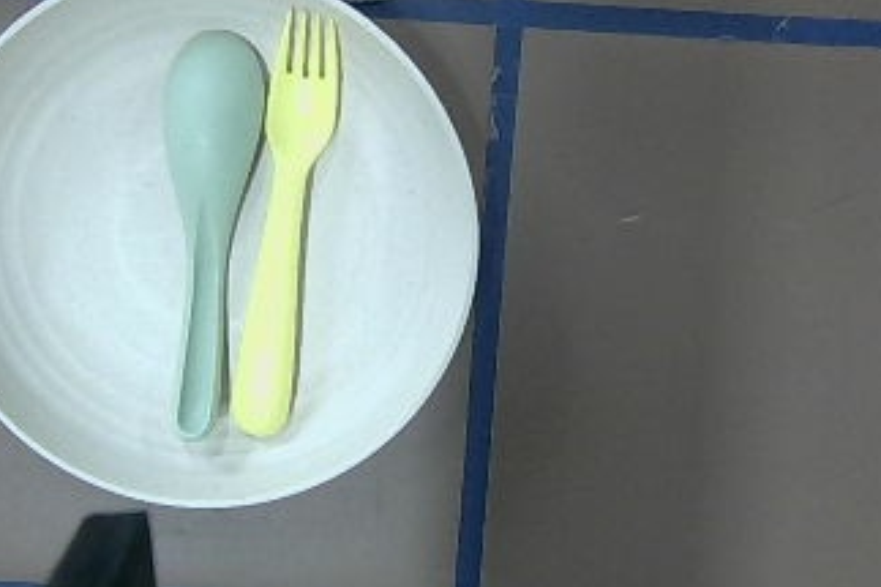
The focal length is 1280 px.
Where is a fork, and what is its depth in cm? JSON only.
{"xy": [306, 61], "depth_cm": 45.5}
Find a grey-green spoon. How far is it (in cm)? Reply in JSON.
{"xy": [216, 86], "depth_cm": 45.7}
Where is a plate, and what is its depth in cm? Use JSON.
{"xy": [53, 230], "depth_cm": 47.6}
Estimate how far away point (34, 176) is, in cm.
46.9
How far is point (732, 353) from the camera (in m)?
0.488
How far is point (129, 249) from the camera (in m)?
0.481
